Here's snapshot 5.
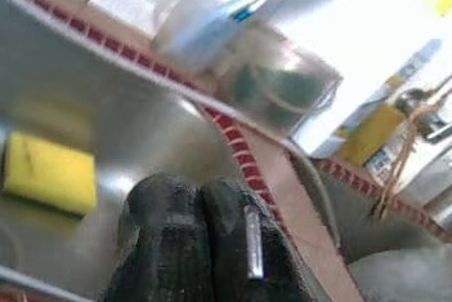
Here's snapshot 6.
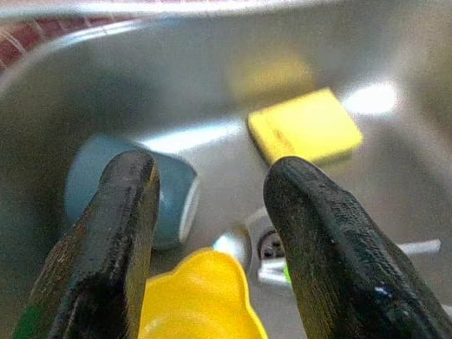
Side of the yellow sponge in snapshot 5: left.
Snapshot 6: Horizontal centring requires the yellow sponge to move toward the left.
